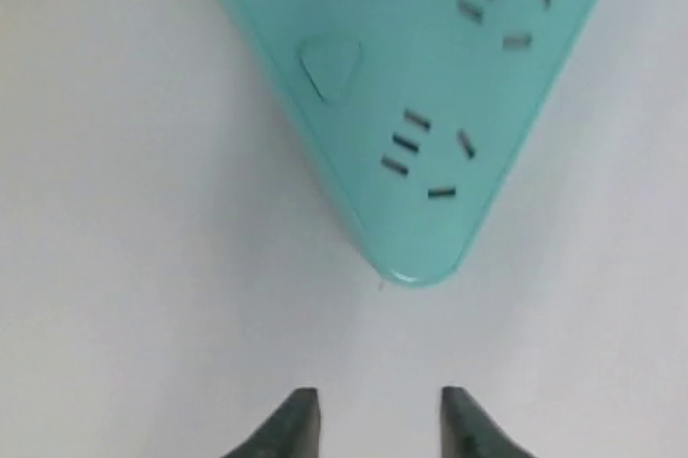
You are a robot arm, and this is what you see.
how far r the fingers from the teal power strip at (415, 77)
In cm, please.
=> About 9.6 centimeters from the teal power strip at (415, 77).
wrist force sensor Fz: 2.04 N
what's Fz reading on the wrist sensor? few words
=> Fz is 2.04 N
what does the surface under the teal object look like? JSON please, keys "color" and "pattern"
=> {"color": "whitish grey", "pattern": "plain"}
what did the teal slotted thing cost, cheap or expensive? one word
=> Unknown
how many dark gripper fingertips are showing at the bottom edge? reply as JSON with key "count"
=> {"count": 2}
